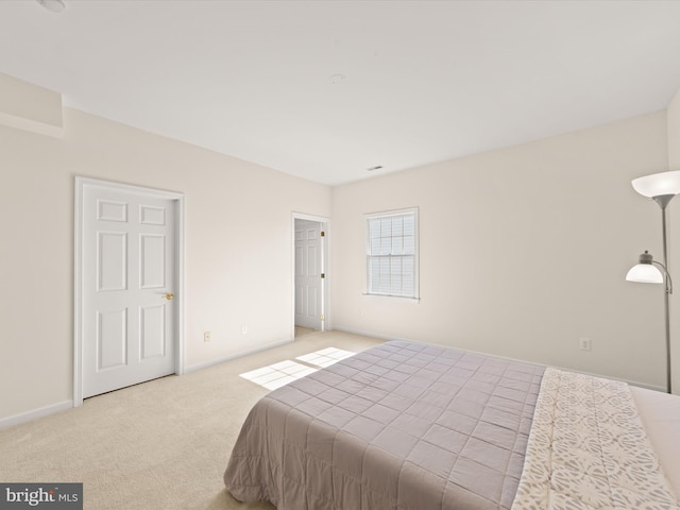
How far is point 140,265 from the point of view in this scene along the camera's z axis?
3.14 metres

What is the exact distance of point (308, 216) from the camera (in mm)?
5043

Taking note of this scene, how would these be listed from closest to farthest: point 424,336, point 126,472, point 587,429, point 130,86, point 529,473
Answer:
point 529,473 < point 587,429 < point 126,472 < point 130,86 < point 424,336

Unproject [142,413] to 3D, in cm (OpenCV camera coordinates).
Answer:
(-174, 140, 251)

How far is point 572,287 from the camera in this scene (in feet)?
10.5

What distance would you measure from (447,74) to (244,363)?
3832mm

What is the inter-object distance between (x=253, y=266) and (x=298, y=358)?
1.47 metres

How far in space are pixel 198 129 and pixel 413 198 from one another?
10.1ft

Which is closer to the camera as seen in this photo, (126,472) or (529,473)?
(529,473)

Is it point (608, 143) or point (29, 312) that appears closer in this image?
point (29, 312)

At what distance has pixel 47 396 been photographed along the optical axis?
8.13 feet

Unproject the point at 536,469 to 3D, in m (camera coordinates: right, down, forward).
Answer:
(0.70, 0.77, 1.02)

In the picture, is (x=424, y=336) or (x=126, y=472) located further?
(x=424, y=336)

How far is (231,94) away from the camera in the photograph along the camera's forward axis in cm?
249

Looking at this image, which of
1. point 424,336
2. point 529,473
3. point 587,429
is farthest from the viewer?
point 424,336

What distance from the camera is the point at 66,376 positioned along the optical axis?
2.58m

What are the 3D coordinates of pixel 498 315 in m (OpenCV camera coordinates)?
(2.06, 0.78, 3.68)

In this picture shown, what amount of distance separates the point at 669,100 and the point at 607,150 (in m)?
0.55

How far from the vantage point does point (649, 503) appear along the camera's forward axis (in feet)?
2.85

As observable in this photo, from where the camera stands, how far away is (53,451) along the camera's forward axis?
78.5 inches

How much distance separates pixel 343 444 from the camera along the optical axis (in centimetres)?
125

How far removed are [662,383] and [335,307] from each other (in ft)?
13.9

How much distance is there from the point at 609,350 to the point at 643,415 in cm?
210
